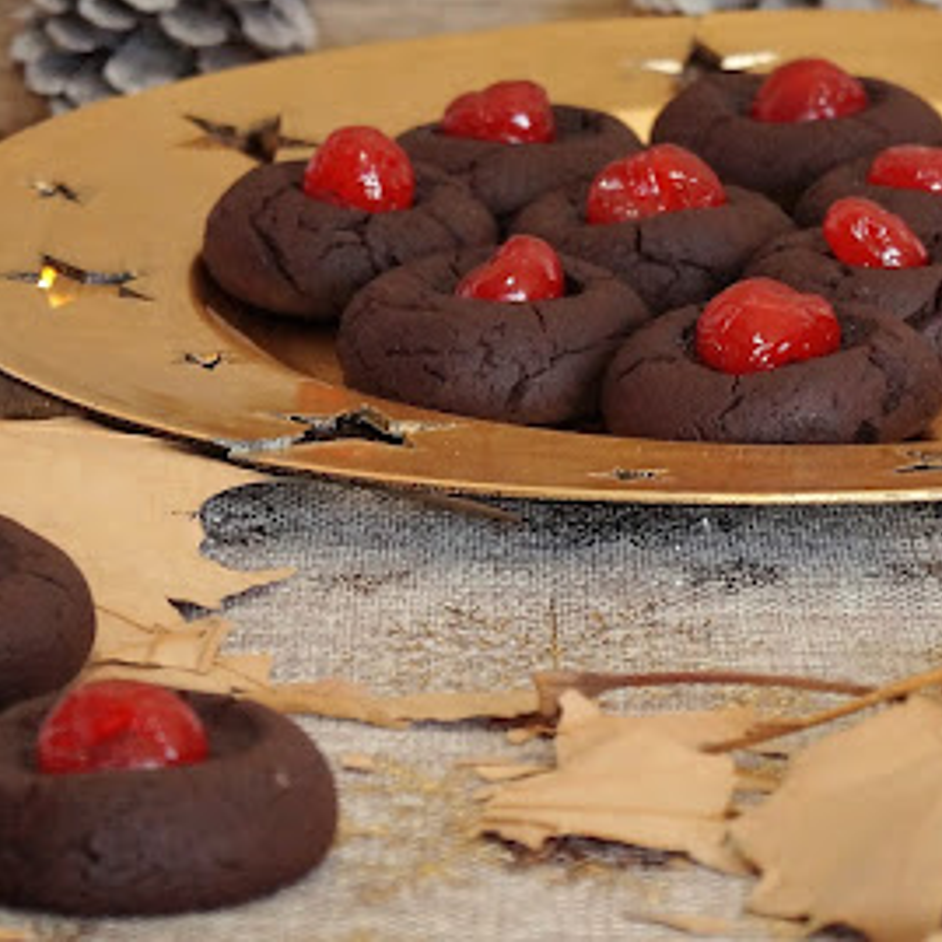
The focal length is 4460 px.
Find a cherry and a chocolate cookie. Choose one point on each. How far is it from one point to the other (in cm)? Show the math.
Cherry: at (120, 730), depth: about 58.2 cm
Chocolate cookie: at (134, 817), depth: about 57.4 cm
Difference across the image: about 1.1 cm
Depth difference = 58.2 - 57.4 = 0.8 cm
Distance = sqrt(difference across the image^2 + depth difference^2) = sqrt(1.1^2 + 0.8^2) = 1.4 cm
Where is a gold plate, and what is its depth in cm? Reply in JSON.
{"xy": [274, 390], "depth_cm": 73.2}
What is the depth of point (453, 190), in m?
0.816
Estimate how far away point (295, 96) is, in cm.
90.3
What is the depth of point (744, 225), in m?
0.799
